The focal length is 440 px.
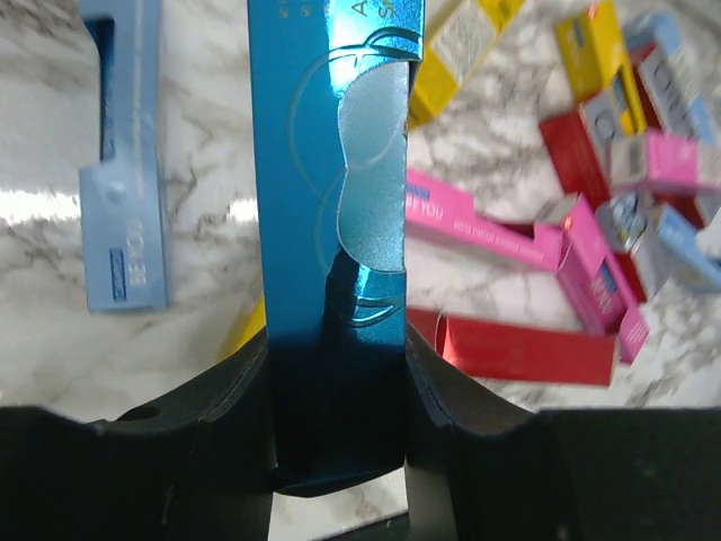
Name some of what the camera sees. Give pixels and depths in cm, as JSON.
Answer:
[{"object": "light blue carton", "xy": [122, 203], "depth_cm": 19.2}, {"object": "metallic teal-blue carton", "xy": [327, 169], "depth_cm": 9.9}]

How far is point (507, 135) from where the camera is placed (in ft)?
1.187

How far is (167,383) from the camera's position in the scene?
0.238m

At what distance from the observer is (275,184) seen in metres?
0.097

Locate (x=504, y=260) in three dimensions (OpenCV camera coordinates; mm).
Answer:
(106, -11, 331)

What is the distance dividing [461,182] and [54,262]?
26.6 centimetres

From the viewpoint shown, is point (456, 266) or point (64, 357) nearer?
point (64, 357)

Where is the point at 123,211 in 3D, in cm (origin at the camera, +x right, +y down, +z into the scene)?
(-10.5, -2.8, 19.2)

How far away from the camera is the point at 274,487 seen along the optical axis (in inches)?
4.25

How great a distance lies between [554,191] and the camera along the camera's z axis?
390 millimetres

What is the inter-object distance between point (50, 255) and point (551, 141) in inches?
14.56

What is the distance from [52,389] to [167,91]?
0.163 m

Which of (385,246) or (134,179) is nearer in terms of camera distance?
(385,246)

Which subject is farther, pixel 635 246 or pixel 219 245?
pixel 635 246

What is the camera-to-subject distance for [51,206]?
0.696ft

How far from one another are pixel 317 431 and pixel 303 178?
0.061 metres

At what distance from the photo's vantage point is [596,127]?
356 millimetres

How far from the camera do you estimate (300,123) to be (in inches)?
3.77
